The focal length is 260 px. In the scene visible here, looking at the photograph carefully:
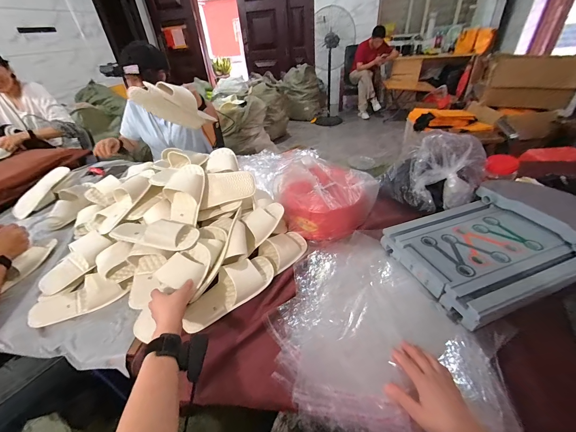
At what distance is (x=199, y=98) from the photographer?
3.399 ft

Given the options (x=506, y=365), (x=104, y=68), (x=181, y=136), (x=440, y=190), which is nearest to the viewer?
(x=506, y=365)

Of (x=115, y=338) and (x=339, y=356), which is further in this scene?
(x=115, y=338)

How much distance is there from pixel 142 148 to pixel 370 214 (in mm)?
1349

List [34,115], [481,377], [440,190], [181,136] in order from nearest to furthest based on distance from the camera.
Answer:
[481,377] → [440,190] → [181,136] → [34,115]

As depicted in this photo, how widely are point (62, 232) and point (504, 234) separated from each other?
1446 mm

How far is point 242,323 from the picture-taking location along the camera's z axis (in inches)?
23.33

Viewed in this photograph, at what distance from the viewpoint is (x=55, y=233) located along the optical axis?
93.7 cm

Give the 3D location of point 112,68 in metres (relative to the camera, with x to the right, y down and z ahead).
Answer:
(-0.778, -0.654, 1.131)

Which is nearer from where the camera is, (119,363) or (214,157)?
(119,363)

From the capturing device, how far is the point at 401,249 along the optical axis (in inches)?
27.02

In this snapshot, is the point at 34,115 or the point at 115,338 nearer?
the point at 115,338

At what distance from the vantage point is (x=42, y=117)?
163.8 cm

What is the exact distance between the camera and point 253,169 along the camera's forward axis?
45.92 inches

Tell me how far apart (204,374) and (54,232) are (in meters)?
0.858

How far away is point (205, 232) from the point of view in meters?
0.781

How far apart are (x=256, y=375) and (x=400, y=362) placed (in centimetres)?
27.7

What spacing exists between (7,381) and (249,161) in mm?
1049

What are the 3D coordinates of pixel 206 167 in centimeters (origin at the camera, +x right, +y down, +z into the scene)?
(-27.5, -16.5, 86.1)

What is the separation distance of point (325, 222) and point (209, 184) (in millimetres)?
378

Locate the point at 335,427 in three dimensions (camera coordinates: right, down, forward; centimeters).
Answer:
(7.7, 34.4, 41.5)

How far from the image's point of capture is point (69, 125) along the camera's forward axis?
169.1cm

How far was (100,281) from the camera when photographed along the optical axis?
671 millimetres
